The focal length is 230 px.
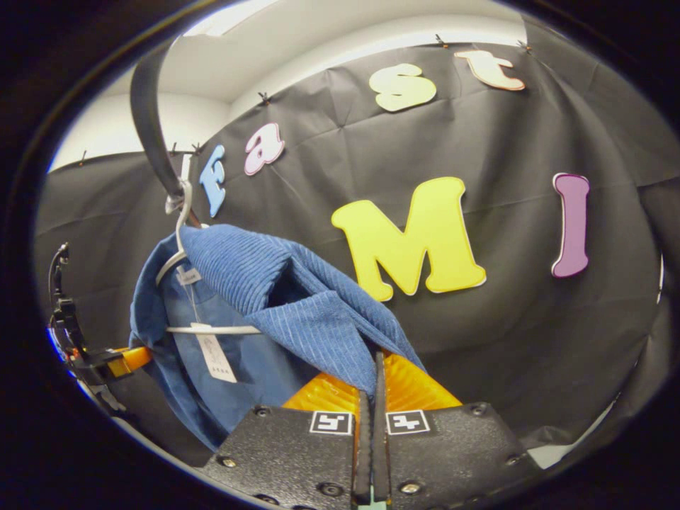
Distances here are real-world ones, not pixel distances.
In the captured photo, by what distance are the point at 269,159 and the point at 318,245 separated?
0.418 metres

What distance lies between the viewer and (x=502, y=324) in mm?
420

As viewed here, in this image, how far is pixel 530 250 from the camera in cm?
37.8

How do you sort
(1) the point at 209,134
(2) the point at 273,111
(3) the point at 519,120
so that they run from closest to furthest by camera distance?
(3) the point at 519,120, (2) the point at 273,111, (1) the point at 209,134

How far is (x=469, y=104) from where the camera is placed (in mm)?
416

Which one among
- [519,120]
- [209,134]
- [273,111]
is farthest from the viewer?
[209,134]

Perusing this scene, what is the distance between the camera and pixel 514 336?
407 millimetres

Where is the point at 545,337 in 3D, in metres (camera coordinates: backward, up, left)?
(-0.365, -0.243, -0.517)

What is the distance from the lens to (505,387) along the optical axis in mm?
412

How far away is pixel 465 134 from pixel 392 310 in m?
0.552

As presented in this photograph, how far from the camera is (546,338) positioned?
0.363 metres

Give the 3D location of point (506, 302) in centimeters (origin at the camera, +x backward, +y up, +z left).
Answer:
(-41.3, -12.4, -38.0)

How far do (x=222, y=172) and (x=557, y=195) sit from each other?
1168mm

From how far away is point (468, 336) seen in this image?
458 millimetres

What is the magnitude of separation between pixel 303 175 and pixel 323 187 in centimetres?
9.5

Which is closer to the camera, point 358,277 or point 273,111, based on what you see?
point 358,277

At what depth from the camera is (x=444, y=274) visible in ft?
1.570

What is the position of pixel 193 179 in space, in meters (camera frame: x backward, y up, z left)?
(-0.982, 0.460, 0.811)

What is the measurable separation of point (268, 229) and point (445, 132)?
62.0 centimetres

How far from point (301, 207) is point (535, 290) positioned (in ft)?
2.241

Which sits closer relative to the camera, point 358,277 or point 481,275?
point 481,275

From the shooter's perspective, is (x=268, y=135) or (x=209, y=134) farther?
(x=209, y=134)

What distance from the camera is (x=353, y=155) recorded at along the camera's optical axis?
587mm
